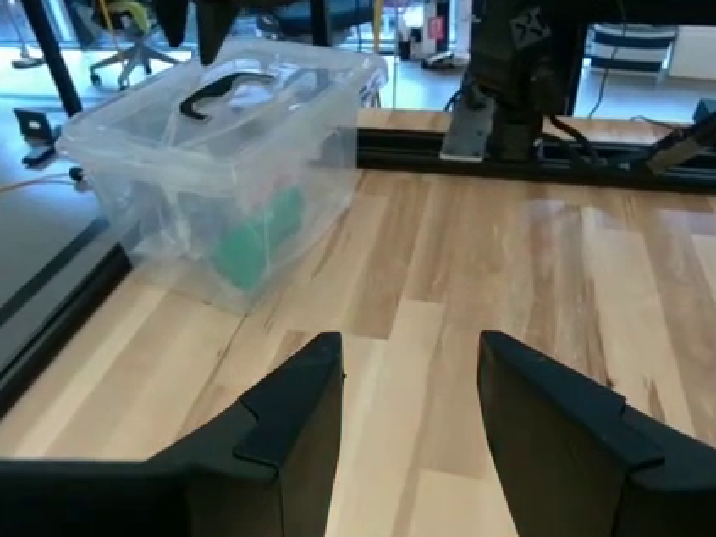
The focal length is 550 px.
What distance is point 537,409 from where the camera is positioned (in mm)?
76

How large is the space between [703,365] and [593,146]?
0.296 metres

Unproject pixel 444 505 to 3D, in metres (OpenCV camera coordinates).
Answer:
(0.055, 0.151, 0.350)

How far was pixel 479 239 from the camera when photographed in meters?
0.570

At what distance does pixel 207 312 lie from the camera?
505 millimetres

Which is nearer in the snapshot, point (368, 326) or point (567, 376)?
point (567, 376)

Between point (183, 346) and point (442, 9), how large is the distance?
140.43 inches

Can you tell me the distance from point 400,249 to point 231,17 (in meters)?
0.269

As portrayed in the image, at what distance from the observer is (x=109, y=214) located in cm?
50.4

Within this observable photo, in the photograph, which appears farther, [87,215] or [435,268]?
[87,215]

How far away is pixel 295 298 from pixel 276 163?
129 mm

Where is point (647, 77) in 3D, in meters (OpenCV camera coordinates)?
(1.775, -1.176, 3.373)

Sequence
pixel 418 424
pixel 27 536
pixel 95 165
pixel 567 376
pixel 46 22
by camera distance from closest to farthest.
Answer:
pixel 27 536
pixel 567 376
pixel 418 424
pixel 95 165
pixel 46 22

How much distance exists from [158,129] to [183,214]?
0.073m

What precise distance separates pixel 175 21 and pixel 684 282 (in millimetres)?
497

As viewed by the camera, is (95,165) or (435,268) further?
(435,268)

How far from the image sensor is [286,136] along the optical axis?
17.80 inches

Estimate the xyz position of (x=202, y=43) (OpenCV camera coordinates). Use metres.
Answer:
(-0.123, -0.177, 0.424)

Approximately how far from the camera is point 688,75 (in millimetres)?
3320

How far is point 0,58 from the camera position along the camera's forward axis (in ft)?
13.739

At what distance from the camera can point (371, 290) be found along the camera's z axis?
51.5cm

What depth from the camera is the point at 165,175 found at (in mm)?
440

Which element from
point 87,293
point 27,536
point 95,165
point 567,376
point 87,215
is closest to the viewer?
point 27,536
